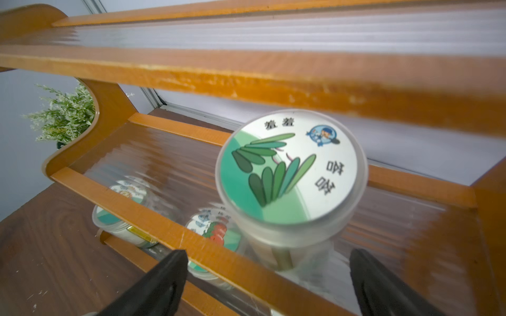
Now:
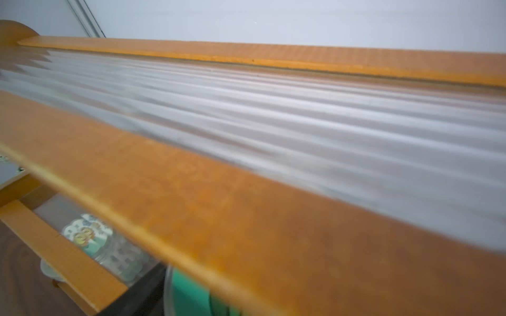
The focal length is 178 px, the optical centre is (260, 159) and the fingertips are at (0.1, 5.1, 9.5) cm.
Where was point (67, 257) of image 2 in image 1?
[119, 202]
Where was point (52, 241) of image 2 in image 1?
[103, 194]
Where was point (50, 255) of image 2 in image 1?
[105, 202]
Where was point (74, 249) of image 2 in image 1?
[124, 197]
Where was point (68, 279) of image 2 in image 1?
[124, 217]
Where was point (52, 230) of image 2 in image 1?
[102, 186]
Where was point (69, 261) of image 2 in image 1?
[121, 204]
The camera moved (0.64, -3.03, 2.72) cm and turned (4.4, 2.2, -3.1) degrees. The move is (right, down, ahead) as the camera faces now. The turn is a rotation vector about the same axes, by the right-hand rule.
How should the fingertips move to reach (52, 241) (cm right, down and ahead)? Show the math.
In image 1: (103, 194)
Lens distortion: small
Without the rotation = (103, 194) rotated by (-4.4, -2.2, 3.1) degrees = (85, 201)
Parallax in y = 201 - 241 = -40 px
Pixels from centre = 201 - 159 = 42 px
Depth = (focal length × move down - pixels from centre × move ahead) / parallax = (178 × (-3.03) - 42 × 2.72) / (-40) = (-539.34 - 114.24) / (-40) = -653.58 / (-40) = 16.3 cm
Right of the camera ≈ -19.2 cm
Down from the camera ≈ 7.1 cm
Offset = (right, down, depth) - fingertips = (-19.2, 7.1, 16.3) - (0.1, 5.1, 9.5) = (-19.3, 2.0, 6.8) cm
If I closed now, would that point be between the fingertips? no
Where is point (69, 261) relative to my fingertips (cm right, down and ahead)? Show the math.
In image 1: (121, 204)
Lens distortion: small, but non-square pixels can throw off triangulation
Estimated depth ≈ 16.1 cm
Right of the camera ≈ -17.4 cm
Down from the camera ≈ 8.6 cm
Offset = (right, down, depth) - fingertips = (-17.4, 8.6, 16.1) - (0.1, 5.1, 9.5) = (-17.5, 3.5, 6.6) cm
If I closed now, would that point be between the fingertips? no
